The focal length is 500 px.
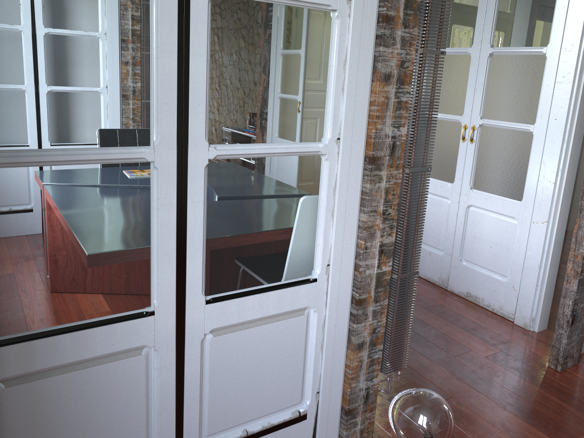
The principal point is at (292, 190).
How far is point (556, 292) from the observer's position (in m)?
3.55

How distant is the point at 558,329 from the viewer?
8.34 feet

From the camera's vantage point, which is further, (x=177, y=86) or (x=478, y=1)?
(x=478, y=1)

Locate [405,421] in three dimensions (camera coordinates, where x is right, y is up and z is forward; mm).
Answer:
(400, -812, 1775)

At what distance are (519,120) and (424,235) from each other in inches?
42.3

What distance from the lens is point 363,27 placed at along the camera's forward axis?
5.07 feet

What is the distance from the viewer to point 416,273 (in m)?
1.88

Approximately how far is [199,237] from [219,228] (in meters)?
0.07

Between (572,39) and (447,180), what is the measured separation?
3.77 feet

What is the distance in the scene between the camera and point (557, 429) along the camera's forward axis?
2121 mm

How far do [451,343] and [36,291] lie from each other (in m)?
2.24

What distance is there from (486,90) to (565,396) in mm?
1752

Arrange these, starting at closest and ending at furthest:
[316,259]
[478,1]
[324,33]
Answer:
[324,33]
[316,259]
[478,1]

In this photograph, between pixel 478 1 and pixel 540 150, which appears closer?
pixel 540 150

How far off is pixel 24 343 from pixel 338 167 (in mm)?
997

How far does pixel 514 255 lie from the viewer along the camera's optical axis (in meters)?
3.03

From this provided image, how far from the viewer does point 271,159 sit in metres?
1.50

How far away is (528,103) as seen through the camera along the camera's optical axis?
114 inches

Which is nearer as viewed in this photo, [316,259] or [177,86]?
[177,86]

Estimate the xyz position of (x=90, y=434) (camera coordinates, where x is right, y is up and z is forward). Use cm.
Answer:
(-55, -67, 138)

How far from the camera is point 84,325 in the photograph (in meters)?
1.30

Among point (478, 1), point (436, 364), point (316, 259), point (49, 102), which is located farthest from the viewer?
point (478, 1)

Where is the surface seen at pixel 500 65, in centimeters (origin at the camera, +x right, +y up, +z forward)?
(125, 75, 303)
